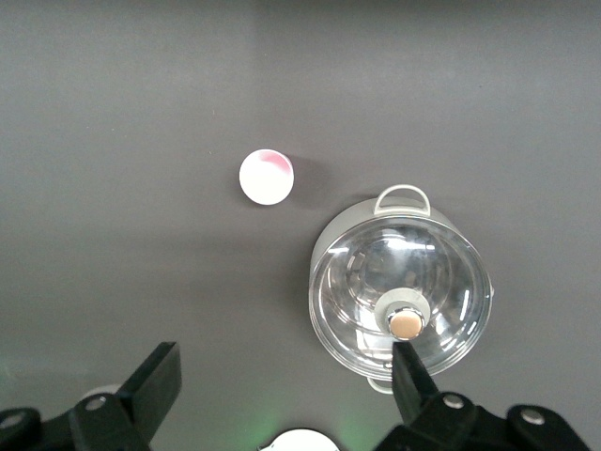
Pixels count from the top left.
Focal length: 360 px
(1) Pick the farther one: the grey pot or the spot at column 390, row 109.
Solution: Comparing the grey pot with the spot at column 390, row 109, the object at greater depth is the spot at column 390, row 109.
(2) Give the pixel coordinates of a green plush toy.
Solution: I'd need a view that shows the green plush toy, and this one doesn't.
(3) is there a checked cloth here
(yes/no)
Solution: No
